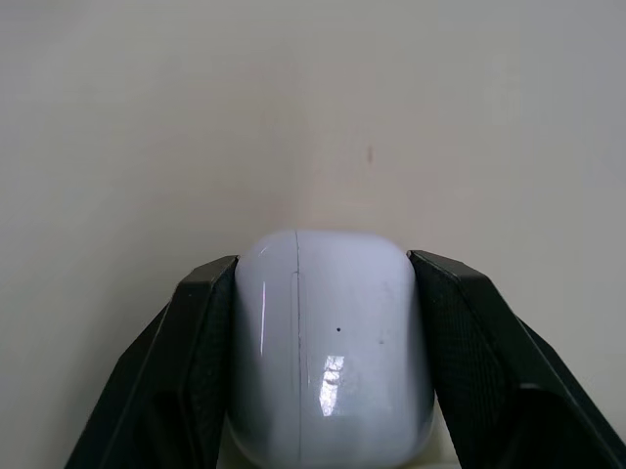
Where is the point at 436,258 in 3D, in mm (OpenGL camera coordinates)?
(29, -6, -89)

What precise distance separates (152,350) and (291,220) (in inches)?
2.34

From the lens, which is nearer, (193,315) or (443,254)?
(193,315)

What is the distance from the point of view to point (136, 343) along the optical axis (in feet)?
0.213

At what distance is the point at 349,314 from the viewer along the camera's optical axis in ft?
0.254

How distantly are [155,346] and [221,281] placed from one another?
0.019 m

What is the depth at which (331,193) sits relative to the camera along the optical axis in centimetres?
11.9

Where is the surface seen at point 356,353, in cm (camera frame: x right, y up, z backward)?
(0.9, -2.3, -7.5)

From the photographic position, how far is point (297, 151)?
0.126 metres

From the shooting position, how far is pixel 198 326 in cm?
6.2

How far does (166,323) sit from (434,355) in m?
0.053

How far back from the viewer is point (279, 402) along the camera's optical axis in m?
0.070

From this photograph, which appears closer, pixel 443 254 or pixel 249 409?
pixel 249 409

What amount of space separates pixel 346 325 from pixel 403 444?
25mm

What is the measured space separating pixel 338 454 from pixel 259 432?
1.5cm

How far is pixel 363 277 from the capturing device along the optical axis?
0.268 ft

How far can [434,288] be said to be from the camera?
0.262ft

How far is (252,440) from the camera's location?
2.80 inches

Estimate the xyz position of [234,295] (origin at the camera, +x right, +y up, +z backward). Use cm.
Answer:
(-1.6, -1.3, -8.3)
